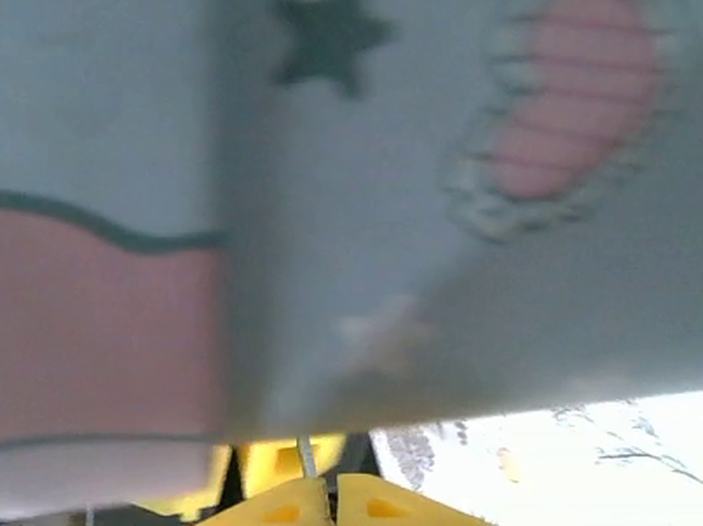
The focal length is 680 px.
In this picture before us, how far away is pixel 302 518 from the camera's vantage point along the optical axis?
78mm

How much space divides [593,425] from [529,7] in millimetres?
128

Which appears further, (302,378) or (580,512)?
(580,512)

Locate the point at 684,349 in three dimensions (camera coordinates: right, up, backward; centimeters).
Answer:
(2.9, -0.8, -6.1)

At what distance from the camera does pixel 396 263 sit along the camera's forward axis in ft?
0.164

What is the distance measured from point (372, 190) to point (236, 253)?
1.0cm

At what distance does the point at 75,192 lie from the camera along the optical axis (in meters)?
0.041

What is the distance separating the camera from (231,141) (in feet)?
0.139

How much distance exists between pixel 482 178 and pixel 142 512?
0.370 ft

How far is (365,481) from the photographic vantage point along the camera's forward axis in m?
0.087

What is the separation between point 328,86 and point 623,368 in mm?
37

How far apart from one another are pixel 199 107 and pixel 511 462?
0.182 m

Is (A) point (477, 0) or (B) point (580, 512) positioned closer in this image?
(A) point (477, 0)

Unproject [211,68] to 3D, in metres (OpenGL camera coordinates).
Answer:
(-0.008, 0.011, -0.040)

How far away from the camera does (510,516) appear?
211 millimetres

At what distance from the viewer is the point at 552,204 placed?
5.0 cm

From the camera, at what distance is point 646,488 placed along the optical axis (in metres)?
0.138

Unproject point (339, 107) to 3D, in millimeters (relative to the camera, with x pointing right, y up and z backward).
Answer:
(-1, 10, -44)

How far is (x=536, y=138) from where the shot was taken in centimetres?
4.7

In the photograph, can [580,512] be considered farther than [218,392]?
Yes

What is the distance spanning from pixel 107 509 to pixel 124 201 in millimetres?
106
